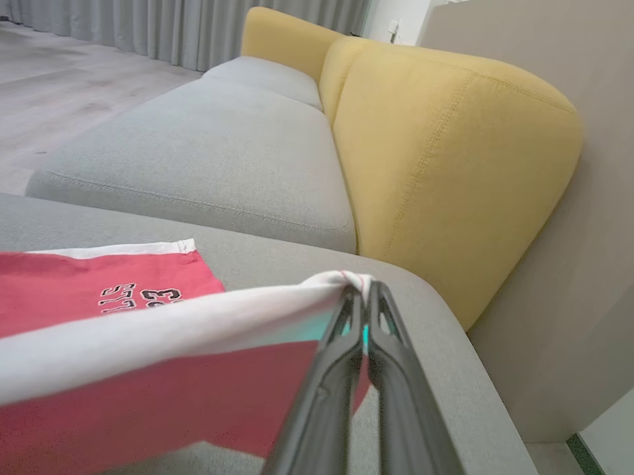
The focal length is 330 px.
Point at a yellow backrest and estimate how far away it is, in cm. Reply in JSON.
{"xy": [458, 133], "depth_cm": 52.3}
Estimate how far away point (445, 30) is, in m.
1.332
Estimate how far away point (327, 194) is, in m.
0.723
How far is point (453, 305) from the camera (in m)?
0.721
